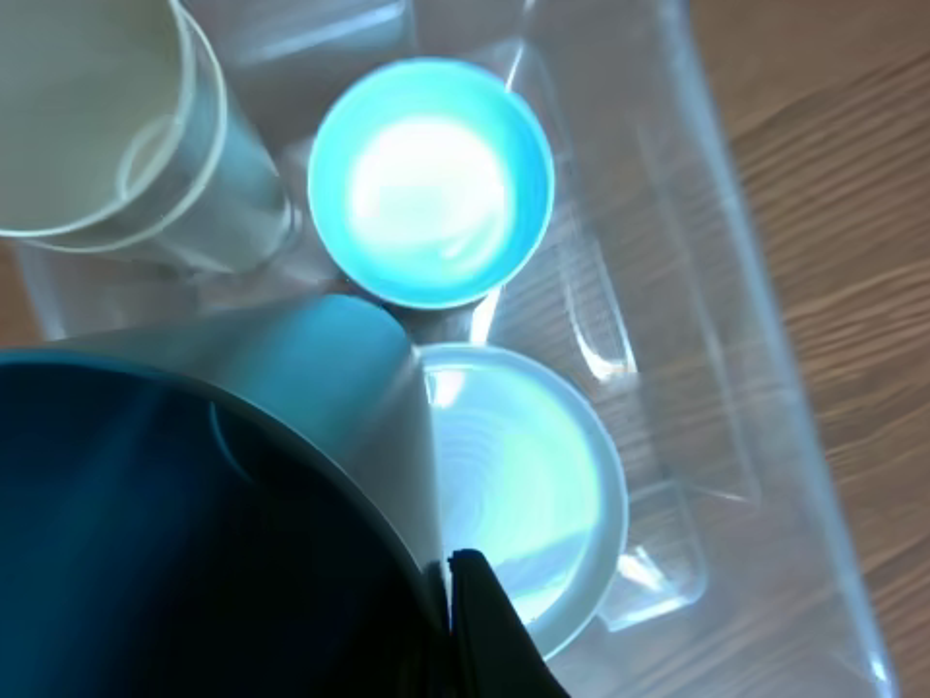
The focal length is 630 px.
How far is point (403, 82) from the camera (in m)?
0.311
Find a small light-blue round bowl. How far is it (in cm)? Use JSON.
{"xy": [431, 161], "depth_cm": 33.7}
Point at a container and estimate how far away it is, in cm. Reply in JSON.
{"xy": [638, 309], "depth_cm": 38.1}
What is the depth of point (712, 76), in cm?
38.1
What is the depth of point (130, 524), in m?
0.152
